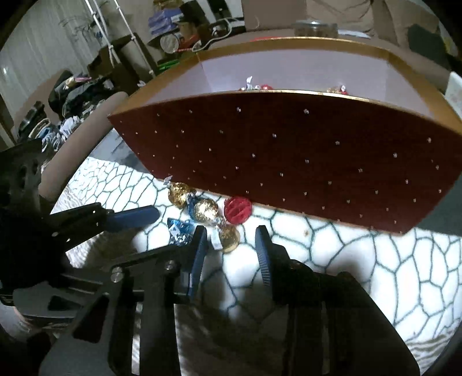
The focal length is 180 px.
- Estimate how far from the lens the red candy near [238, 208] is. (in millimeters)
- Maybe 133 mm.
- Is the breadth of the red candy near [238, 208] smaller than 50 mm? (yes/no)
- yes
